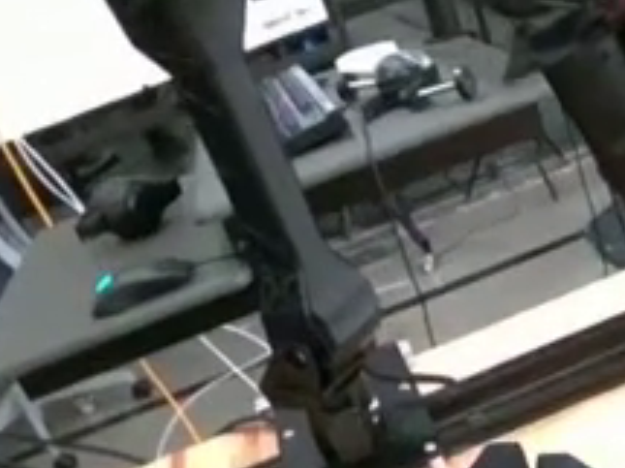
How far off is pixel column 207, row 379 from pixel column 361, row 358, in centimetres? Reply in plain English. Best guess: 224.2 cm.
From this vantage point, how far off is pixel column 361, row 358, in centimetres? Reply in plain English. Around 69.8 cm.
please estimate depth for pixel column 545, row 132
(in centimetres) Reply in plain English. Close to 110.1 cm.
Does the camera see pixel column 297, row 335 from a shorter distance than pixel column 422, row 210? yes
